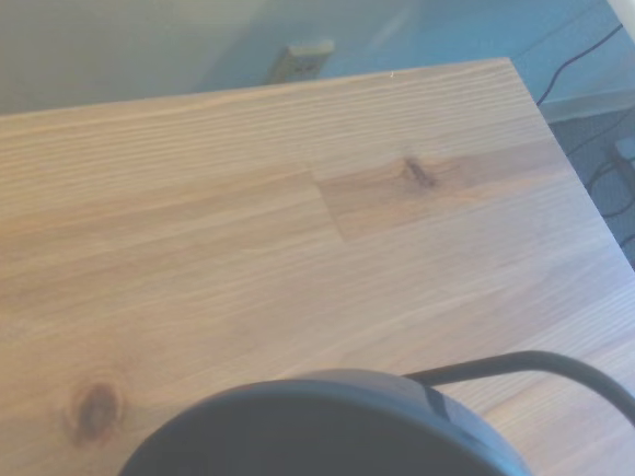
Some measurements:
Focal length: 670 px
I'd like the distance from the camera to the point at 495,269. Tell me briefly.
In this image, the depth of the point at 495,269 is roughly 34 centimetres.
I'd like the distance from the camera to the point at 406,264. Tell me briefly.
In this image, the depth of the point at 406,264 is roughly 31 centimetres.
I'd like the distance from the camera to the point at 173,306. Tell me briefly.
In this image, the depth of the point at 173,306 is roughly 25 centimetres.
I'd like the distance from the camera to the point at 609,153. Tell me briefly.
In this image, the depth of the point at 609,153 is roughly 168 centimetres.
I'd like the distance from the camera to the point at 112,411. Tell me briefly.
In this image, the depth of the point at 112,411 is roughly 23 centimetres.
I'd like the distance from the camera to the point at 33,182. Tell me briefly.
In this image, the depth of the point at 33,182 is roughly 25 centimetres.
